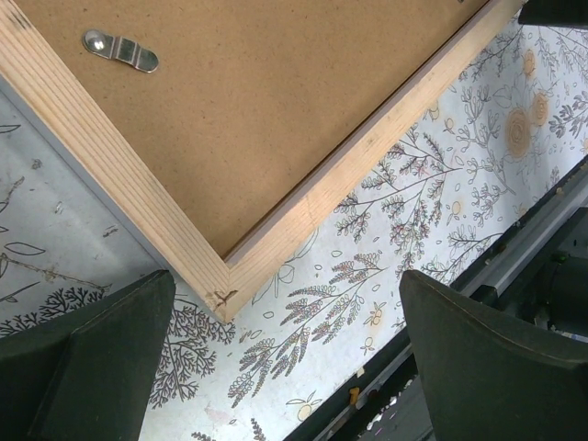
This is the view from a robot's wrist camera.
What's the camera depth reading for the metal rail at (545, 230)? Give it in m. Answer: About 0.338 m.
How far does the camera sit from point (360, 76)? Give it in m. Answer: About 0.197 m.
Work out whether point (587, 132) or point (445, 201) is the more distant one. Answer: Point (587, 132).
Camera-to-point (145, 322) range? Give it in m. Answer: About 0.118 m.
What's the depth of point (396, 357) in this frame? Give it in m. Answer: About 0.241 m.
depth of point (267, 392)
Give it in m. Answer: About 0.183 m.
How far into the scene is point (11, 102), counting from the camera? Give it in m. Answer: About 0.121 m.
